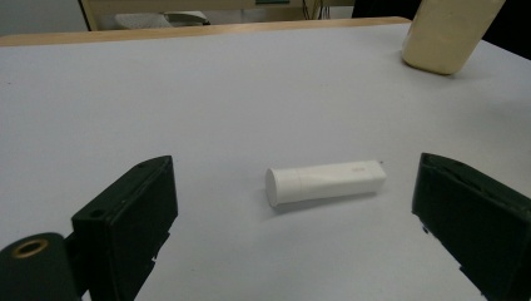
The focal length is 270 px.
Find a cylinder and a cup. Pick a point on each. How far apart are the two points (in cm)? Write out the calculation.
Cylinder: pixel (324, 183), depth ≈ 19.3 cm
Cup: pixel (451, 34), depth ≈ 35.1 cm
Difference in the image plane ≈ 26.5 cm
Depth difference = 35.1 − 19.3 = 15.8 cm
Total distance = √(difference in the image plane² + depth difference²) = √(26.5² + 15.8²) = 30.9 cm
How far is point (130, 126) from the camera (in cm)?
24.8
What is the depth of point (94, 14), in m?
1.182
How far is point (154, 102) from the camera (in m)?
0.277
